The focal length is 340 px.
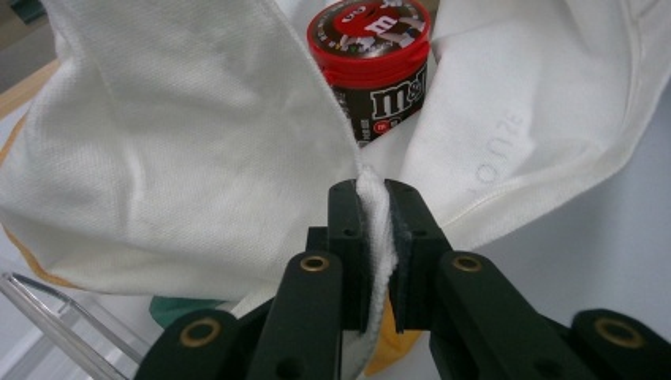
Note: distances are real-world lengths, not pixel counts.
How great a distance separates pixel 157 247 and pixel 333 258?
6.5cm

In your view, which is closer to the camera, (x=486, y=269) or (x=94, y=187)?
(x=486, y=269)

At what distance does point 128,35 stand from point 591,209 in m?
0.21

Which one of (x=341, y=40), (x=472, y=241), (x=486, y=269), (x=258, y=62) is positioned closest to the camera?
(x=486, y=269)

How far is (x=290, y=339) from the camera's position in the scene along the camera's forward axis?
0.05 metres

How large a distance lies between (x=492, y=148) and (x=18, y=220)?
18.4cm

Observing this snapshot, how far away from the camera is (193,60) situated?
0.310 ft

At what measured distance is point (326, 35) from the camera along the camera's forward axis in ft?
0.57

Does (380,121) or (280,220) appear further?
(380,121)

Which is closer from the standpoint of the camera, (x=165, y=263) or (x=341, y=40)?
(x=165, y=263)

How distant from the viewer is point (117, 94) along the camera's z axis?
94mm

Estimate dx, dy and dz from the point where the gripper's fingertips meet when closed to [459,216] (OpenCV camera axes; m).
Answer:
(0.034, 0.002, 0.007)

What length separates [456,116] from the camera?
16.6 centimetres

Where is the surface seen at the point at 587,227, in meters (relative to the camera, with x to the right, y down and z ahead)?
(0.127, 0.019, 0.171)

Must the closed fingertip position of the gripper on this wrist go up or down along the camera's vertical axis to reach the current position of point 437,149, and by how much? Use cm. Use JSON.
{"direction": "up", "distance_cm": 2.6}

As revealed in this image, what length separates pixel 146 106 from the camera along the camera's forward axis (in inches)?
3.83

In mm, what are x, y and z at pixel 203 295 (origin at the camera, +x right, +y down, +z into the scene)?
(-47, 38, 122)

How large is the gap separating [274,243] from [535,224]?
0.14 meters

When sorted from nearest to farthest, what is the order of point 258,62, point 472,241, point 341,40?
1. point 258,62
2. point 472,241
3. point 341,40

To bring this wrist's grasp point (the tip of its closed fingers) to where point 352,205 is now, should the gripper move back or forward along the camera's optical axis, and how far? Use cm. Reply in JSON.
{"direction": "back", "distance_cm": 2.2}

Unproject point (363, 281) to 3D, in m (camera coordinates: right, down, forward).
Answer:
(0.006, 0.021, 0.080)

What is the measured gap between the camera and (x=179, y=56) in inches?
3.67

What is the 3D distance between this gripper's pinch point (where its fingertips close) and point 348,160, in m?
0.02

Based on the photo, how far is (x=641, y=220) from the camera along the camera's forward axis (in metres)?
0.17

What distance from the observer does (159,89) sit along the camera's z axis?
0.10m

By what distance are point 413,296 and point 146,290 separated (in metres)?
0.10

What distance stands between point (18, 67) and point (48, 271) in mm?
2103
